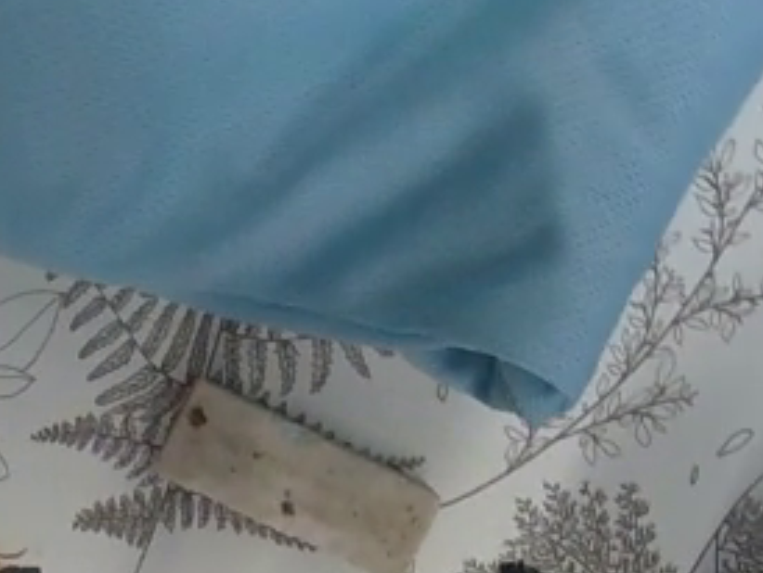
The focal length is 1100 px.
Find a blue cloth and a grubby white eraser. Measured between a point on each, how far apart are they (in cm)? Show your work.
Blue cloth: at (371, 57), depth ≈ 19.0 cm
Grubby white eraser: at (240, 454), depth ≈ 20.9 cm
Gap across the image ≈ 7.3 cm
Depth gap = 20.9 − 19.0 = 1.9 cm
Total distance = √(gap across the image² + depth gap²) = √(7.3² + 1.9²) = 7.5 cm
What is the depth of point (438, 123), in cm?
18.0
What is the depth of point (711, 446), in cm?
23.3
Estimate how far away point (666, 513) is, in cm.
23.5
